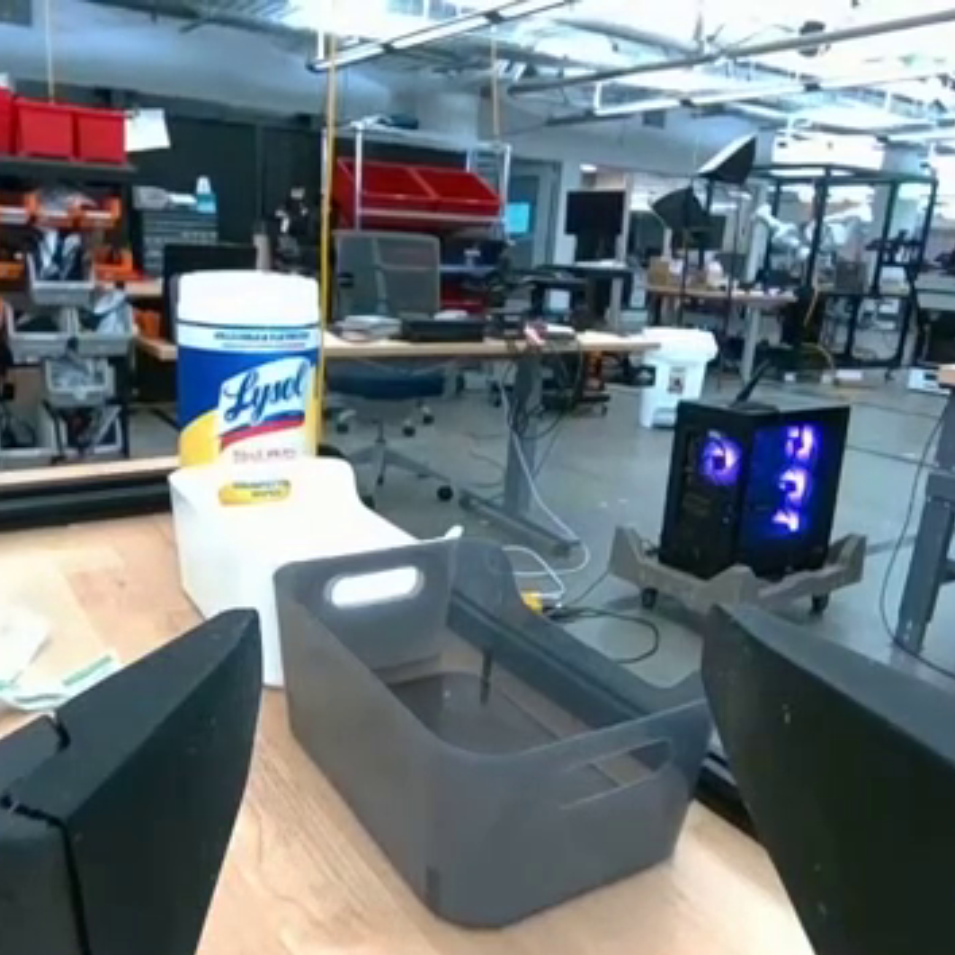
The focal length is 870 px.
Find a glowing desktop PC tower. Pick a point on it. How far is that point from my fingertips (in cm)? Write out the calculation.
Where the fingertips would meet: at (478, 639), depth ≈ 10.9 cm
Glowing desktop PC tower: at (756, 484), depth ≈ 238.9 cm
Forward = object depth - fingertip depth = 238.9 - 10.9 = 228.0 cm
Right of the fingertips ≈ 99.2 cm
Down from the fingertips ≈ -4.1 cm
Distance = √(forward² + right² + down²) = √(228.0² + 99.2² + (-4.1)²) = 248.7 cm
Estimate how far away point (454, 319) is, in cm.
284.6
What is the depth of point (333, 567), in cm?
45.1
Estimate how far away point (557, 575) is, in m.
2.790
